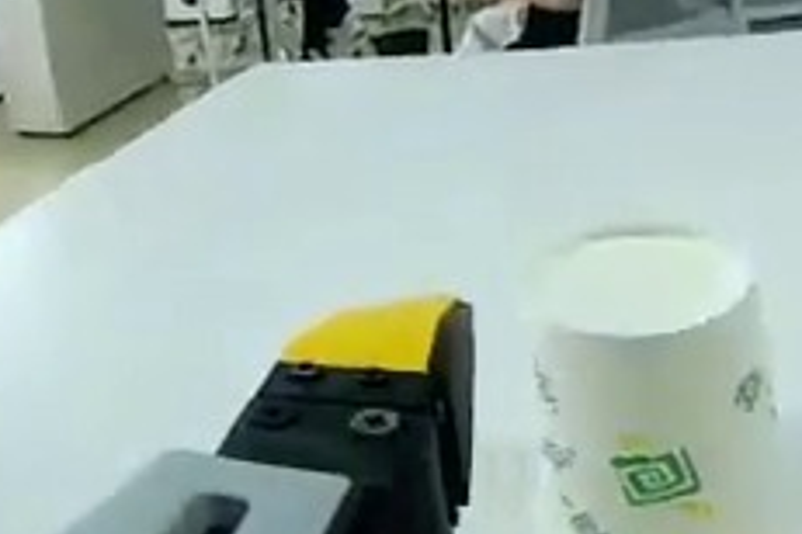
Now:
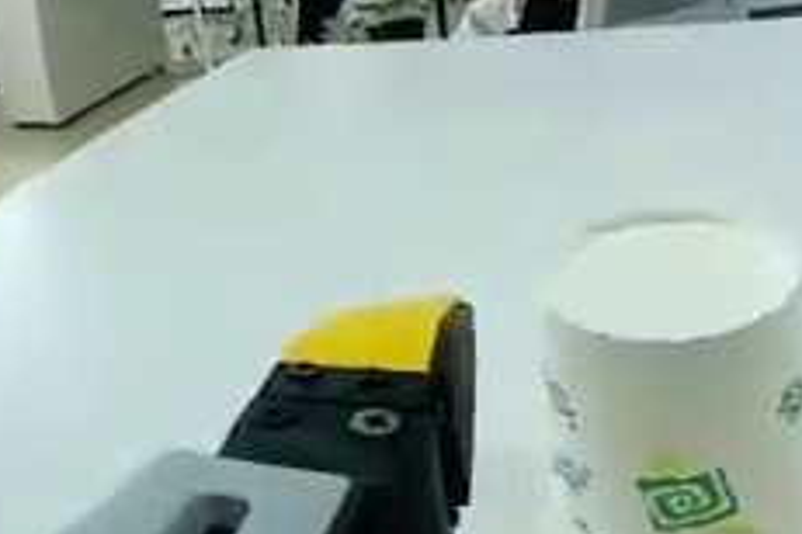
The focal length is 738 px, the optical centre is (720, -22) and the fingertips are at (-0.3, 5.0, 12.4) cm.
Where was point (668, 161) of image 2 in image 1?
[665, 175]
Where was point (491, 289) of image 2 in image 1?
[485, 291]
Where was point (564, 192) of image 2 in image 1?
[563, 201]
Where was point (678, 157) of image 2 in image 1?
[675, 172]
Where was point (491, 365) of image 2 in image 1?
[492, 366]
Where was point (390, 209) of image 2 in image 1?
[397, 223]
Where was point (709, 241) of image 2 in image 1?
[674, 252]
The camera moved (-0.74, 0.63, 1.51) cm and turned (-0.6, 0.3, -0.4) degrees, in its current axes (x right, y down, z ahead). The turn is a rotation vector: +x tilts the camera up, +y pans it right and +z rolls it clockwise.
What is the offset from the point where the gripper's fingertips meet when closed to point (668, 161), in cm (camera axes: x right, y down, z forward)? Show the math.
Same point in image 1: (665, 175)
Lens distortion: small
Without the rotation = (665, 175) rotated by (0.6, -0.3, 0.4) degrees = (660, 166)
Parallax in x = 660 - 668 = -8 px, too small to triangulate
Depth by eye ≈ 38.6 cm
Right of the camera ≈ -2.8 cm
Down from the camera ≈ 9.8 cm
Offset = (right, down, depth) - fingertips = (-2.8, 9.8, 38.6) - (-0.3, 5.0, 12.4) = (-2.5, 4.8, 26.2) cm
Between the fingers? no
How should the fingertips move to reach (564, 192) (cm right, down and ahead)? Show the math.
Same point in image 1: (563, 201)
Lens distortion: small
Without the rotation = (563, 201) rotated by (0.6, -0.3, 0.4) degrees = (558, 192)
Parallax in x = 558 - 564 = -6 px, too small to triangulate
Depth by eye ≈ 34.5 cm
Right of the camera ≈ -7.7 cm
Down from the camera ≈ 10.5 cm
Offset = (right, down, depth) - fingertips = (-7.7, 10.5, 34.5) - (-0.3, 5.0, 12.4) = (-7.4, 5.5, 22.1) cm
Between the fingers? no
